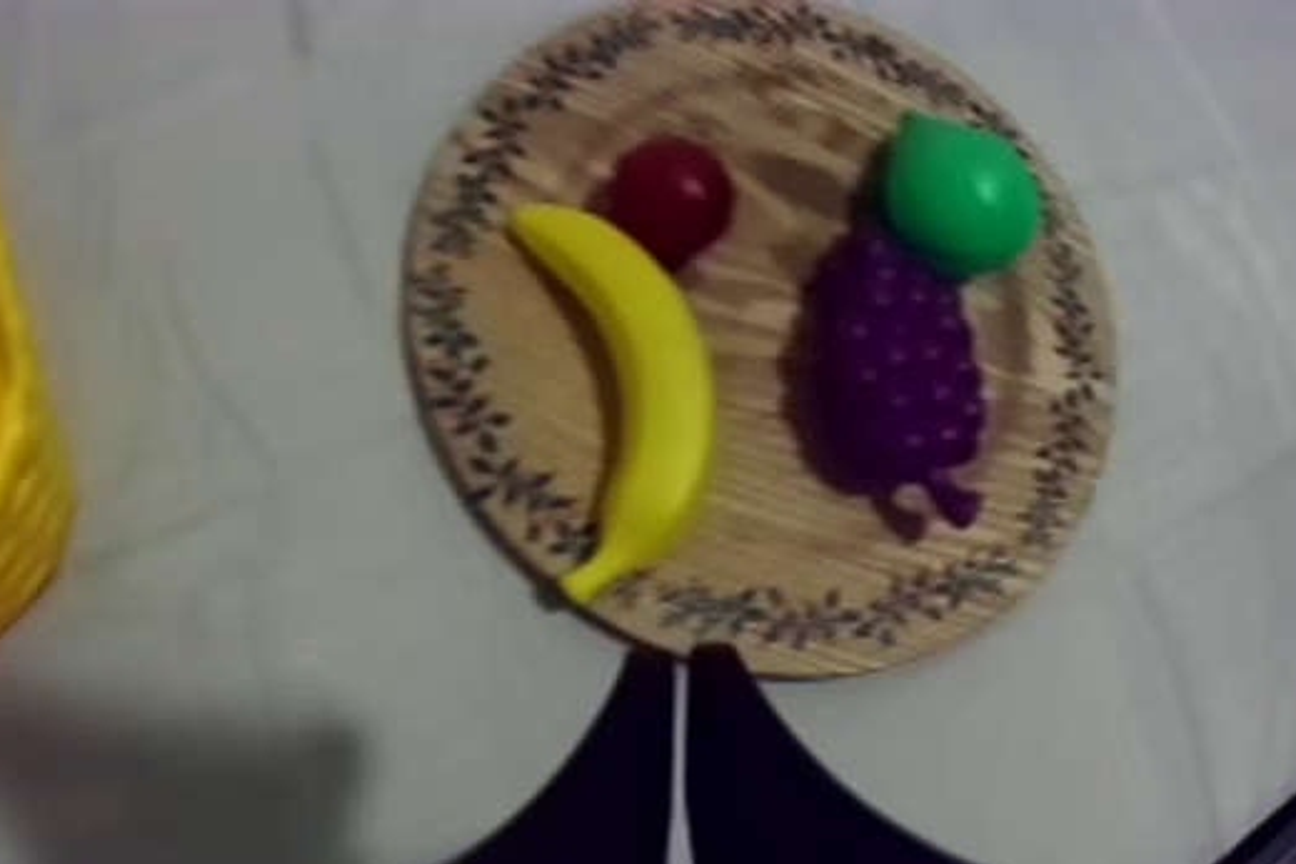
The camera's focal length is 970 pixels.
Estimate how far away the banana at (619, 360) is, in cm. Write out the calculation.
True size ≈ 13.3 cm
Opposite edges: (600, 220), (647, 561)
Apparent size = √((647 - 600)² + (561 - 220)²) = 344 px
Distance from the camera = focal length · true size / apparent size = 970 · 13.3 / 344 = 37.5 cm
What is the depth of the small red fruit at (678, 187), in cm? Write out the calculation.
True size ≈ 4.8 cm
Opposite edges: (629, 237), (714, 152)
Apparent size = √((714 - 629)² + (237 - 152)²) = 120 px
Distance from the camera = focal length · true size / apparent size = 970 · 4.8 / 120 = 38.8 cm
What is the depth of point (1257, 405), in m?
0.460
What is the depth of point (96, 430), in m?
0.340
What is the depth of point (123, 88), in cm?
37.2
